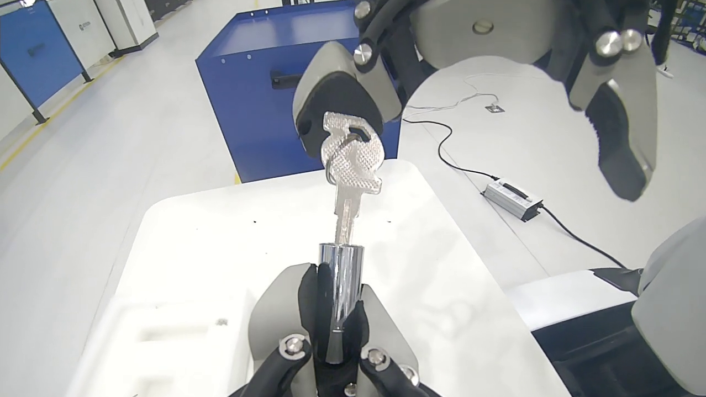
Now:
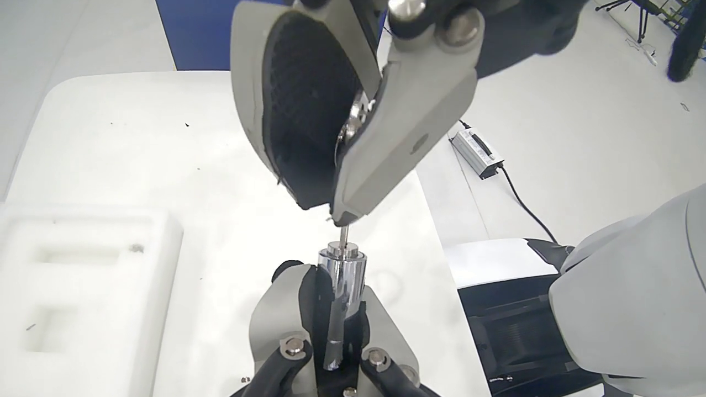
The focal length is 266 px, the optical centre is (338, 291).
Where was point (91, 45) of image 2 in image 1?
[169, 175]
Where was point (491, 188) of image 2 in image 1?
[537, 228]
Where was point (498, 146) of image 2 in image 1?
[531, 188]
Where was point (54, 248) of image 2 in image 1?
[155, 328]
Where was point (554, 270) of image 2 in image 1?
[632, 296]
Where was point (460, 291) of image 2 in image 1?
[534, 333]
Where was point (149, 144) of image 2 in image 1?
[226, 240]
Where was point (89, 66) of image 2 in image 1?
[169, 191]
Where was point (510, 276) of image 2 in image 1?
[585, 310]
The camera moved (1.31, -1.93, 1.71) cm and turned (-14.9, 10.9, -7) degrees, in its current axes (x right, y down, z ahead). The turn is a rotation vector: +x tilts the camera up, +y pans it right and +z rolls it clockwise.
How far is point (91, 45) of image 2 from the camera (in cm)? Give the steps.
Same point in image 1: (169, 175)
Lens distortion: too large to triangulate
Depth ≈ 122.9 cm
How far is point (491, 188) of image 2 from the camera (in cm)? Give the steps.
Same point in image 1: (537, 228)
Lens distortion: small
Corrected for the turn = (537, 228) rotated by (14.9, -10.9, 7) degrees = (489, 183)
Parallax in y = 183 − 188 = -5 px, too small to triangulate
Depth ≈ 132.5 cm
